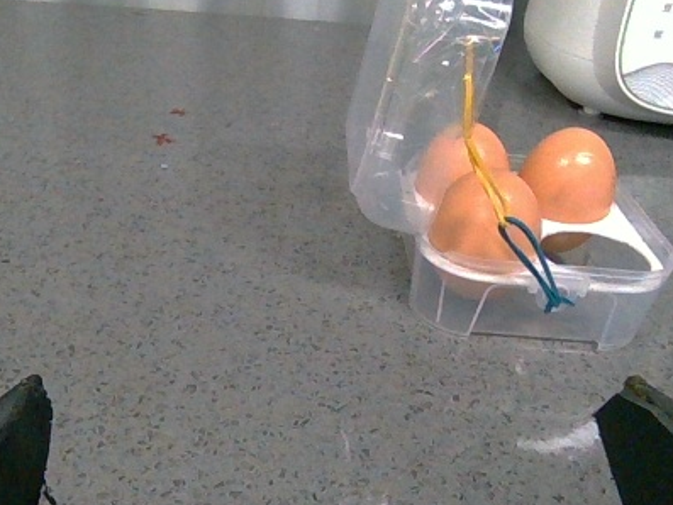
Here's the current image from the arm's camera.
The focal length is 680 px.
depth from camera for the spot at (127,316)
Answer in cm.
26.2

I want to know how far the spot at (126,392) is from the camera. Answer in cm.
22.6

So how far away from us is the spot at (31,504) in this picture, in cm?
8.9

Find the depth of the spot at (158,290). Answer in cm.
27.9

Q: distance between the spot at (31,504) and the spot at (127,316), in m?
0.178

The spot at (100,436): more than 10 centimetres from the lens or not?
yes

